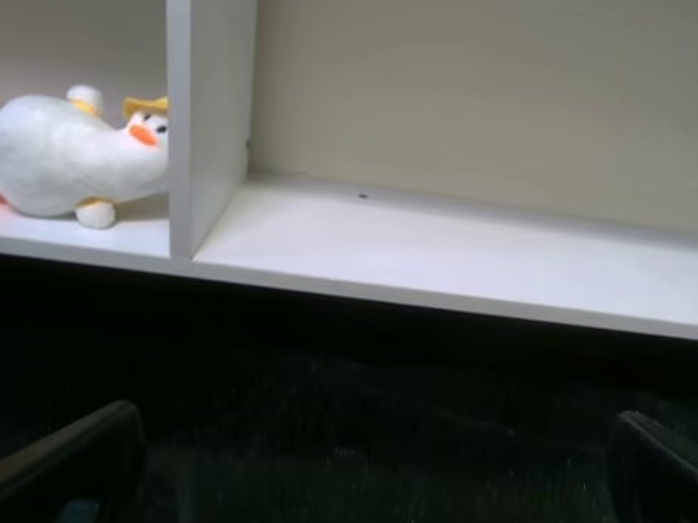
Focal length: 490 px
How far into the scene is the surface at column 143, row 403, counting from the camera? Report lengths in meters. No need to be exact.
0.31 m
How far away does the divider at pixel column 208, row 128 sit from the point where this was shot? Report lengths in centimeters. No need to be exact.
30 cm
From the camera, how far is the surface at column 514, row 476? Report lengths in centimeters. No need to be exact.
30 cm
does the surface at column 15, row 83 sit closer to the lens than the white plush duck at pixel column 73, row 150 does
no
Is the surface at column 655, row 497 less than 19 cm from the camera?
yes
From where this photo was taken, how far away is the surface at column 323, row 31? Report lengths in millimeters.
421 mm
